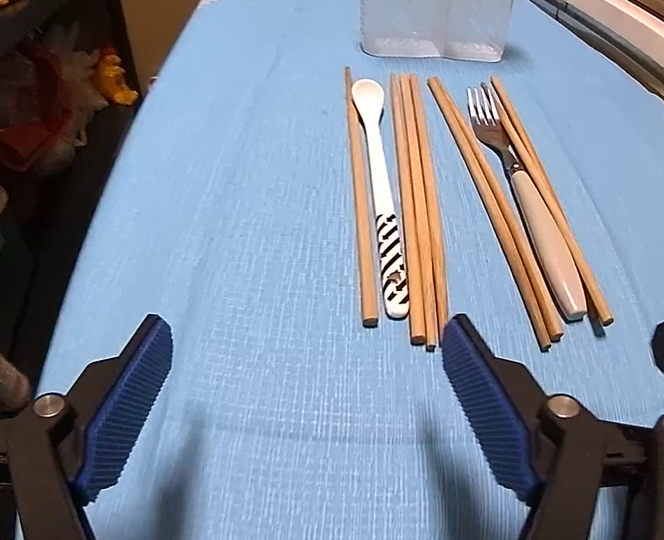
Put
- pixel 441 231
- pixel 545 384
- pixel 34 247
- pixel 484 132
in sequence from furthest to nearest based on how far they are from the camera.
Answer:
pixel 34 247, pixel 484 132, pixel 441 231, pixel 545 384

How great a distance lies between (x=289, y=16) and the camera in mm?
421

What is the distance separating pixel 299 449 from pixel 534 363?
10.3 cm

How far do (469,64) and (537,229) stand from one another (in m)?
0.218

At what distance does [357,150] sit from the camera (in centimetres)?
25.2

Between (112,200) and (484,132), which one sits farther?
(484,132)

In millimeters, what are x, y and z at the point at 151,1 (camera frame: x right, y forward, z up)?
(-407, 763, 594)

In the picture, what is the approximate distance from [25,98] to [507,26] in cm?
72.9

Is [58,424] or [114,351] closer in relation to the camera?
[58,424]

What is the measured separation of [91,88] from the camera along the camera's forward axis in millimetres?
820

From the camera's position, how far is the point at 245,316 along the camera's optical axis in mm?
182

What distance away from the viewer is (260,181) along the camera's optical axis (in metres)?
0.239

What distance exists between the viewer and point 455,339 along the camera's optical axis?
108mm

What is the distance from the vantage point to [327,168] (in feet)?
0.809

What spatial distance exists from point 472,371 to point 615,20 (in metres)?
0.581

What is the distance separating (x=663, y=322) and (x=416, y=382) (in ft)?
0.454

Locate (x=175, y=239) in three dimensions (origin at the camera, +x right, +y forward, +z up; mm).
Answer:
(-80, 210, 14)

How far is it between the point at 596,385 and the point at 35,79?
2.692 ft

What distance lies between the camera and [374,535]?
12.7 centimetres

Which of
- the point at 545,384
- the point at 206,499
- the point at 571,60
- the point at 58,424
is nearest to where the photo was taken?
the point at 58,424

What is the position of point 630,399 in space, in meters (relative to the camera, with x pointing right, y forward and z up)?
(0.133, 0.152, -0.063)

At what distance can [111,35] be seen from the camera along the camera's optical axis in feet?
2.561

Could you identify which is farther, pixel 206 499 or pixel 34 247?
pixel 34 247
